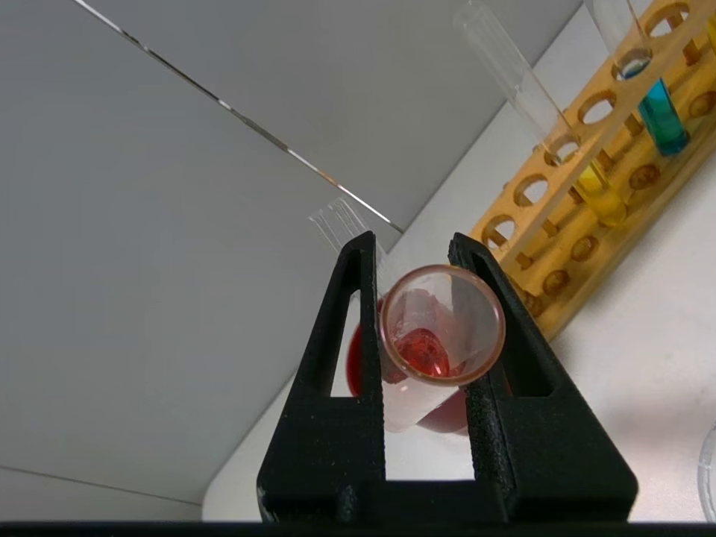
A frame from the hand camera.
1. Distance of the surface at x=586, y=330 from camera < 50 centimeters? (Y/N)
Y
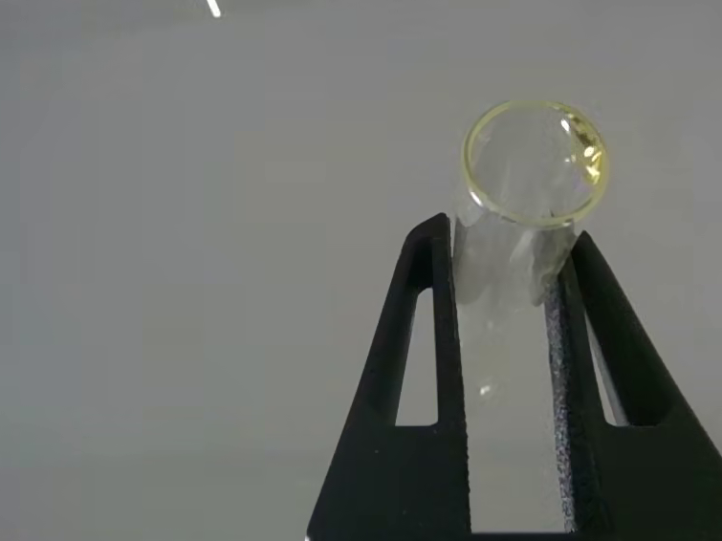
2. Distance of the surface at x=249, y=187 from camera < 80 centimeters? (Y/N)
Y
